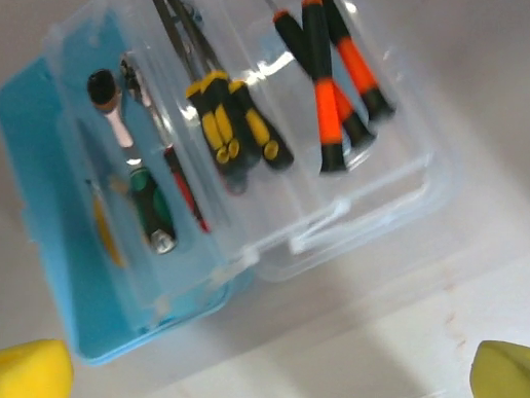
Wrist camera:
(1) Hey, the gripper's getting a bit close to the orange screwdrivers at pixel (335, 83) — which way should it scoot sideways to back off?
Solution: left
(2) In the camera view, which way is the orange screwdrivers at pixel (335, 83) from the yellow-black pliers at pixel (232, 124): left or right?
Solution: right
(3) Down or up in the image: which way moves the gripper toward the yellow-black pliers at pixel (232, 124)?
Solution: up
